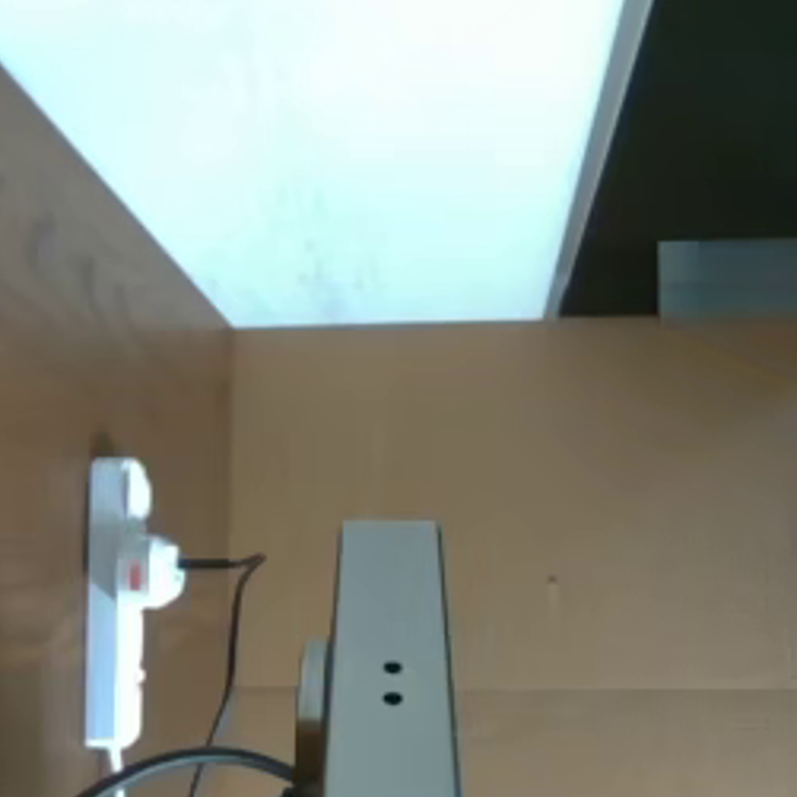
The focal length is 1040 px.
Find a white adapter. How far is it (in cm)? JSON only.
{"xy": [128, 557], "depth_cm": 72.8}
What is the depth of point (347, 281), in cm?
103.2
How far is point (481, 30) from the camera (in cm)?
56.7
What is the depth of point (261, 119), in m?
0.677
